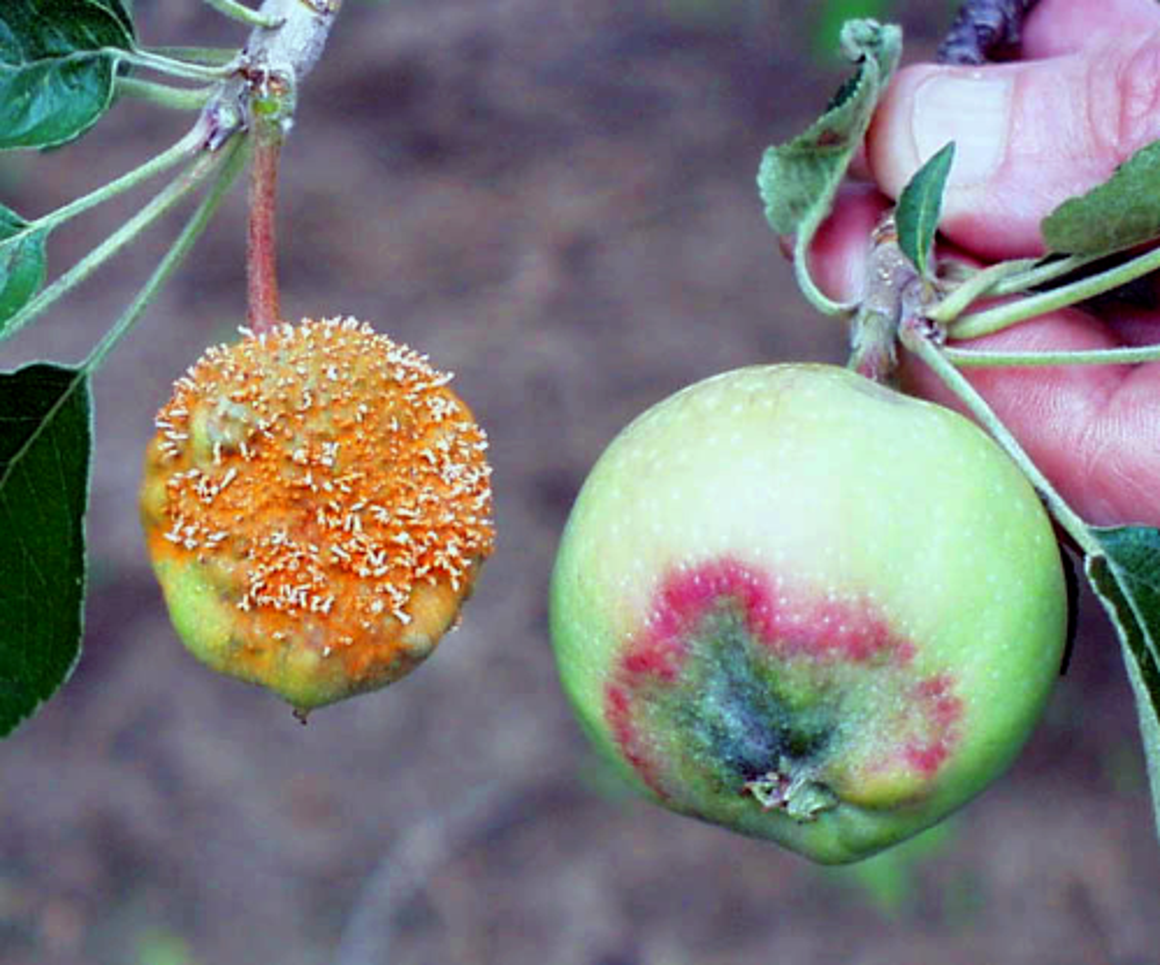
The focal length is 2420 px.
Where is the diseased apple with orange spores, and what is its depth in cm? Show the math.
Position in the image: (314, 509)
Endpoints: (309, 708), (319, 323)
Apparent size = √((319 - 309)² + (708 - 323)²) = 385 px
Physical size ≈ 3.9 cm
Depth = focal length × physical size / apparent size = 2420 × 3.9 / 385 = 24.5 cm
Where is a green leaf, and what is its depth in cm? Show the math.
Position in the image: (827, 147)
Endpoints: (799, 281), (880, 24)
Apparent size = √((880 - 799)² + (281 - 24)²) = 269 px
Physical size ≈ 3.1 cm
Depth = focal length × physical size / apparent size = 2420 × 3.1 / 269 = 27.9 cm
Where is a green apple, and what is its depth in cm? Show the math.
Position in the image: (810, 606)
Endpoints: (564, 546), (1056, 671)
Apparent size = √((1056 - 564)² + (671 - 546)²) = 508 px
Physical size ≈ 5.1 cm
Depth = focal length × physical size / apparent size = 2420 × 5.1 / 508 = 24.3 cm
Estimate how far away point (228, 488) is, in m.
0.244
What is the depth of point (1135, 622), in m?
0.246
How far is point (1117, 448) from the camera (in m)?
0.303
